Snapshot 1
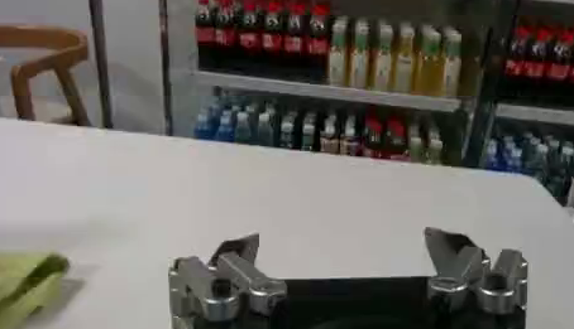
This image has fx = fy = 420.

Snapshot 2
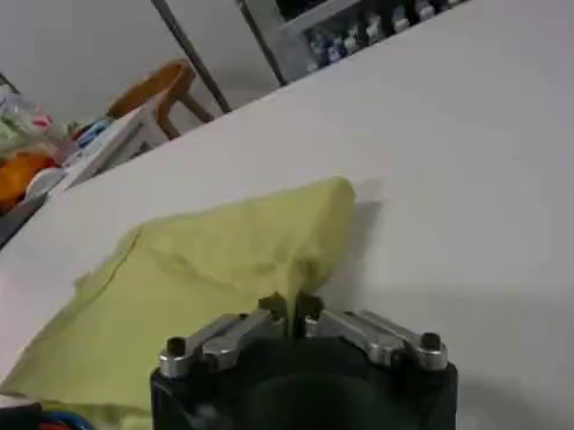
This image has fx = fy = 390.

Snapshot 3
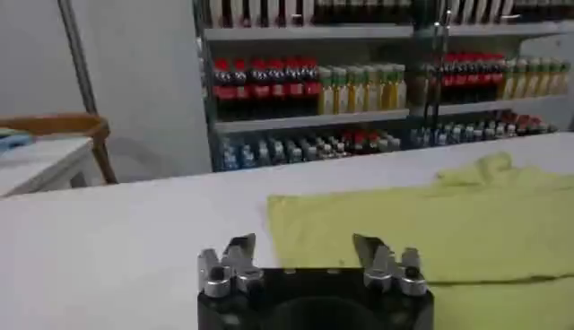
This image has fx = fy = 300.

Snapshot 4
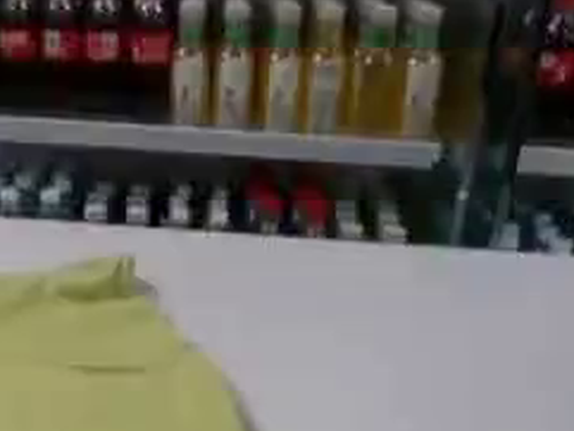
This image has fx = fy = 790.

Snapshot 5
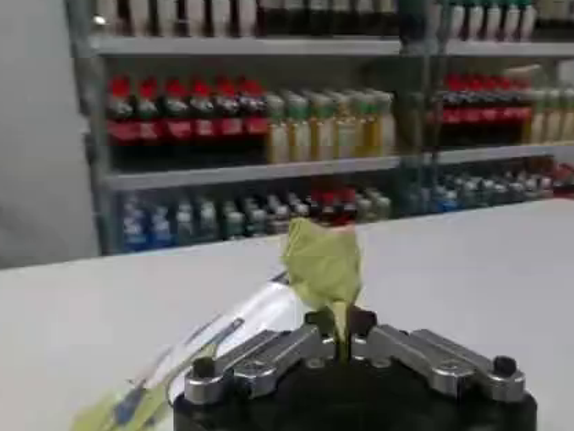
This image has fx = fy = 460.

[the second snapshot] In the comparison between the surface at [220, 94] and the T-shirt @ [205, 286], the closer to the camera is the T-shirt @ [205, 286].
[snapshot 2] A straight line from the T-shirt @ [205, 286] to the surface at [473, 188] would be nineteen centimetres long.
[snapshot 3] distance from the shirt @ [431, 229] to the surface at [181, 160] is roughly one hundred sixty-seven centimetres
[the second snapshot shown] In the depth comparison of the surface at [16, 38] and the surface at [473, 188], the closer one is the surface at [473, 188].
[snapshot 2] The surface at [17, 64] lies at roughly two hundred twenty-one centimetres from the camera.
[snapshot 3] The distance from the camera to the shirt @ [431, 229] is thirty-four centimetres.
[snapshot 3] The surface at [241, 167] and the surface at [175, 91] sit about seventy centimetres from each other.
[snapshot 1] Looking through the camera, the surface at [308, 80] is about one hundred thirty-three centimetres away.
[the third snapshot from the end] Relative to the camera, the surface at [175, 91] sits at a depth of one hundred sixty-five centimetres.
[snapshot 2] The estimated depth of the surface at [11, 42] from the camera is two hundred twelve centimetres.
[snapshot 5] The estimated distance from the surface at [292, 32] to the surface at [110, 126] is fifty-eight centimetres.
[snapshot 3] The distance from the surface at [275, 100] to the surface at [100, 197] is ninety centimetres.
